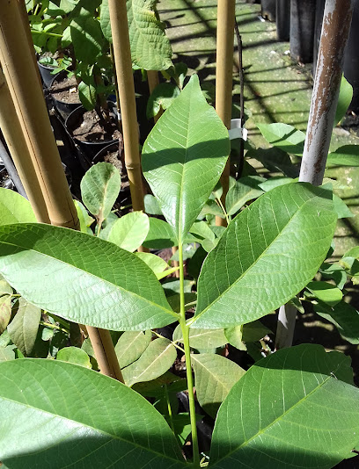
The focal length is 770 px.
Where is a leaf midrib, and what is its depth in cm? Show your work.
Pixel: (254, 262)
Opposite edges: (191, 325), (314, 196)
Size in the image = sqrt((314 - 191)^2 + (325 - 196)^2) = 178 px
Physical size: about 12.5 cm
Distance from the camera = focal length * physical size / size in the image = 770 * 12.5 / 178 = 54.1 cm
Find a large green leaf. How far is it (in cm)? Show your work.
Pixel: (186, 157)
Opposite edges: (179, 240), (196, 76)
Size in the image = sqrt((196 - 179)^2 + (240 - 76)^2) = 165 px
Physical size: about 12.5 cm
Distance from the camera = focal length * physical size / size in the image = 770 * 12.5 / 165 = 58.3 cm
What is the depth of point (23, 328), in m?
0.682
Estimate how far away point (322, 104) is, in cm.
60.6
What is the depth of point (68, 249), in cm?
52.6
